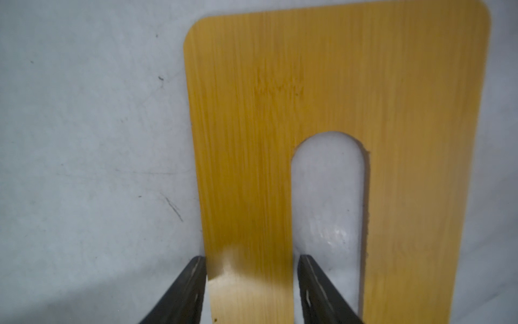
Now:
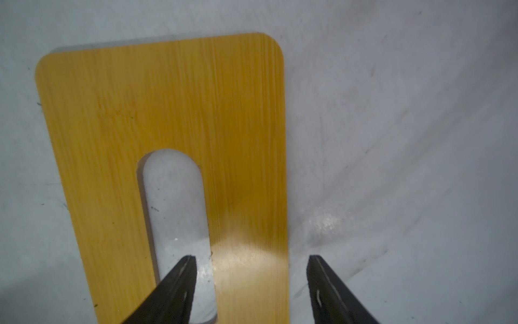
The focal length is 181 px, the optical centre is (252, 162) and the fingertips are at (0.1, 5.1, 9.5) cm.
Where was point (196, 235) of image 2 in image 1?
[339, 237]
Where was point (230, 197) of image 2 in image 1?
[400, 188]
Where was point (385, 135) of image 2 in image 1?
out of view
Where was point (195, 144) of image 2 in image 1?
[368, 125]
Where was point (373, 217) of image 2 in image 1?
out of view
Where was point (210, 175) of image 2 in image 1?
[380, 163]
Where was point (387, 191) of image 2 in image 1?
out of view
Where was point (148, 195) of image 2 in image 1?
[291, 187]
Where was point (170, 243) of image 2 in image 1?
[306, 245]
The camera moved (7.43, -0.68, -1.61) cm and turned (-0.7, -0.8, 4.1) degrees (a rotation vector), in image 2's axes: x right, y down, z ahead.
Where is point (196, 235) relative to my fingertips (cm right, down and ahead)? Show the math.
In image 1: (339, 237)
Lens distortion: small
Without the rotation = (339, 237) rotated by (0.7, 0.8, -4.1) degrees = (347, 228)
Shift in x = 347 - 196 = 151 px
Pixels from centre = 347 - 252 = 95 px
Depth = (focal length * move right - pixels from centre * move ahead) / shift = (181 * 7.43 - 95 * (-1.61)) / 151 = (1344.83 - (-152.95)) / 151 = 1497.78 / 151 = 9.9 cm
Right of the camera: about -3.0 cm
Down from the camera: about 3.7 cm
From the fingertips = (right, down, depth) - fingertips = (-3.0, 3.7, 9.9) - (0.1, 5.1, 9.5) = (-3.1, -1.4, 0.4) cm
If I closed now, would that point be between the fingertips? maybe
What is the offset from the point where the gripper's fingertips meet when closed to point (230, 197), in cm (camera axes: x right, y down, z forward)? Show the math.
In image 1: (400, 188)
Lens distortion: small
Without the rotation = (400, 188) rotated by (0.7, 0.8, -4.1) degrees = (405, 175)
Shift in x = 405 - 230 = 175 px
Pixels from centre = 405 - 252 = 153 px
Depth = (focal length * move right - pixels from centre * move ahead) / shift = (181 * 7.43 - 153 * (-1.61)) / 175 = (1344.83 - (-246.33)) / 175 = 1591.16 / 175 = 9.1 cm
Right of the camera: about -1.1 cm
Down from the camera: about 1.6 cm
From the fingertips = (right, down, depth) - fingertips = (-1.1, 1.6, 9.1) - (0.1, 5.1, 9.5) = (-1.2, -3.5, -0.4) cm
If I closed now, would that point be between the fingertips? no
